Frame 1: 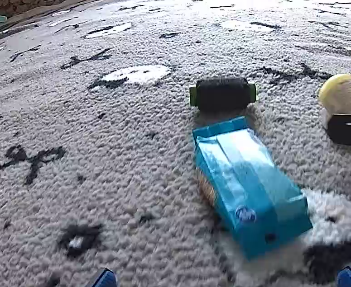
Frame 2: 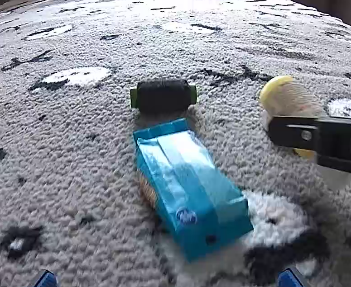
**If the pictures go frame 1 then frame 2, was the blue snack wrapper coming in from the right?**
yes

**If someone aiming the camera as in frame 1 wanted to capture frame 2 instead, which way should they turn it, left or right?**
right

